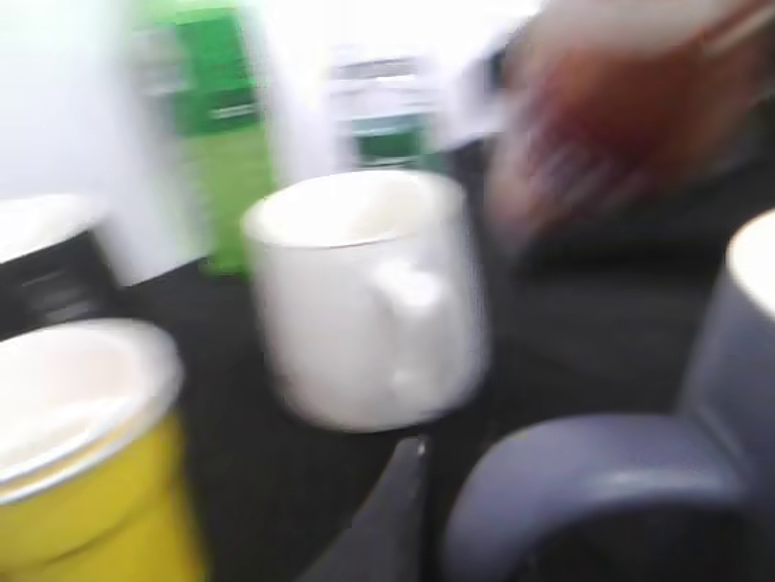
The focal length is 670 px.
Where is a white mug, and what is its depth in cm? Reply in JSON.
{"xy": [367, 295], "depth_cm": 25.4}
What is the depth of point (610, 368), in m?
0.31
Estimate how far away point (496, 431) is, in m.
0.28
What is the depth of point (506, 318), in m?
0.36
